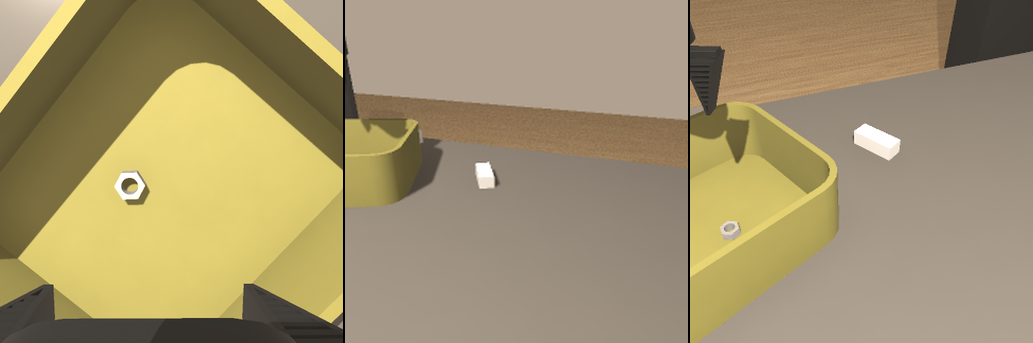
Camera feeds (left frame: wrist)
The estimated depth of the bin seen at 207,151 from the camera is 28.5 cm.
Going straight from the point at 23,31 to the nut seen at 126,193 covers 13.7 cm.
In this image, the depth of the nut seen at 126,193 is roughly 28.2 cm.
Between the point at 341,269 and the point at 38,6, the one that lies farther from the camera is the point at 38,6.
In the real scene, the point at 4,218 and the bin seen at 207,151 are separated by 16.0 cm, point to point.
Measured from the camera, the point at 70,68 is 25.0 cm away.
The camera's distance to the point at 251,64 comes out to 27.6 cm.
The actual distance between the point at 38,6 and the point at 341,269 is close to 25.9 cm.
